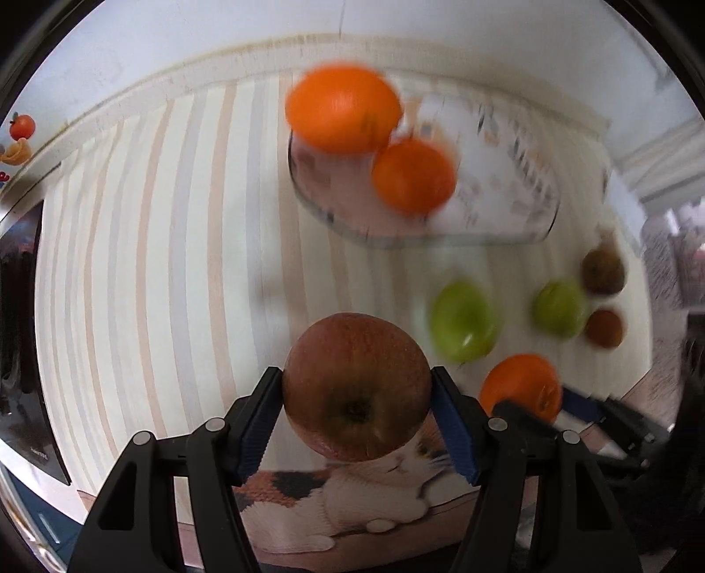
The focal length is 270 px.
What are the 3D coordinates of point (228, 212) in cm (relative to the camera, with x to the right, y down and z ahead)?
(-11.0, -7.7, 21.1)

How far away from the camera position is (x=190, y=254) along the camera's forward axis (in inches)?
8.03

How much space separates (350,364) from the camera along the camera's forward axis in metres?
0.09

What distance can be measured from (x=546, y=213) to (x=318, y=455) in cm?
33.2

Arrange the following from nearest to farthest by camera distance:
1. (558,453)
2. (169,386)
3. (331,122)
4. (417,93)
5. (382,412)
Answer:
(558,453) → (382,412) → (331,122) → (169,386) → (417,93)

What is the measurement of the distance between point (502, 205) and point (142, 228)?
364 mm

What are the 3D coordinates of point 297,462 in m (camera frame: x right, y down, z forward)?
(-0.051, 0.145, 0.206)

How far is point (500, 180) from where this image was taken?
0.24 m

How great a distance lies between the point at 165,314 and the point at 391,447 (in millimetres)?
216

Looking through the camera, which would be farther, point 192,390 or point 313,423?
point 192,390

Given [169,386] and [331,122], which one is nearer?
[331,122]

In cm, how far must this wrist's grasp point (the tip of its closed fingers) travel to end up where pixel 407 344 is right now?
4.0

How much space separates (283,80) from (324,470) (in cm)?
40.6

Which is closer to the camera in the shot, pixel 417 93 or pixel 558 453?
pixel 558 453

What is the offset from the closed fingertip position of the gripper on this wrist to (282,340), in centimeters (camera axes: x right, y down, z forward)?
(-5.8, -0.2, 8.1)

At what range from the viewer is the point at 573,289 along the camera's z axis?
204mm

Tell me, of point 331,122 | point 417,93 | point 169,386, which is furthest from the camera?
point 417,93

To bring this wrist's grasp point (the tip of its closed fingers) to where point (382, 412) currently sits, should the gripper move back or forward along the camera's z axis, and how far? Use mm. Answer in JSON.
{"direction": "back", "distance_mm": 42}

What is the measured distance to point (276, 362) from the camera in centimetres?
21.0

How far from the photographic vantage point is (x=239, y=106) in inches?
8.51

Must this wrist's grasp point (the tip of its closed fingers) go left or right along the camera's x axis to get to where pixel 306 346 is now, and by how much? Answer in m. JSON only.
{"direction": "left", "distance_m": 0.018}

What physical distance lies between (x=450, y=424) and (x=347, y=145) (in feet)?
0.60

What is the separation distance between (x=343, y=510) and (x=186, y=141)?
40.9 cm

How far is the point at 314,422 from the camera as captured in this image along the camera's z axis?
9.1 cm

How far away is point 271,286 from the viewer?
0.21 m

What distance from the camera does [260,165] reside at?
21.7 centimetres

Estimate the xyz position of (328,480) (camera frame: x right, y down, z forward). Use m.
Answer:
(-0.024, 0.167, 0.208)
